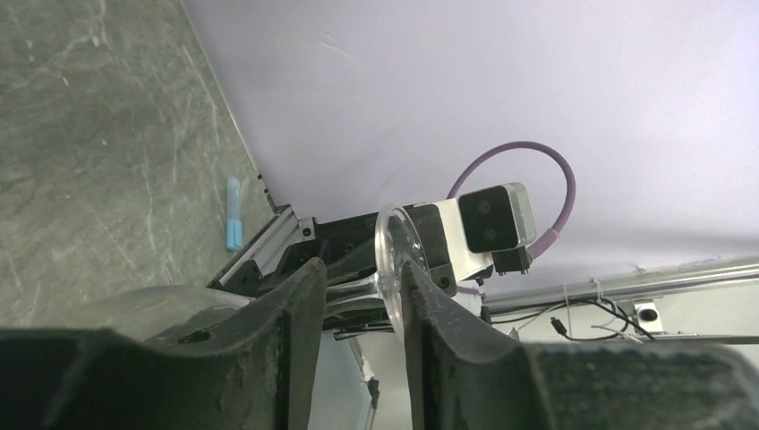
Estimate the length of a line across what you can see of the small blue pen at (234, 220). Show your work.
True size ≈ 11.9 cm
Endpoints: (234, 177), (234, 251)
Apparent size = 251 - 177 = 74 px
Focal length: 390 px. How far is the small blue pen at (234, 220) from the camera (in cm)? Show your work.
Distance = focal length · true size / apparent size = 390 · 11.9 / 74 = 62.7 cm
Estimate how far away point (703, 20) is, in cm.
53.2
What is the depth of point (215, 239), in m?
0.552
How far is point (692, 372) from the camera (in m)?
0.032
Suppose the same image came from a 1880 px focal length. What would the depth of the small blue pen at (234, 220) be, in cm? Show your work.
Distance = focal length · true size / apparent size = 1880 · 11.9 / 74 = 302.3 cm
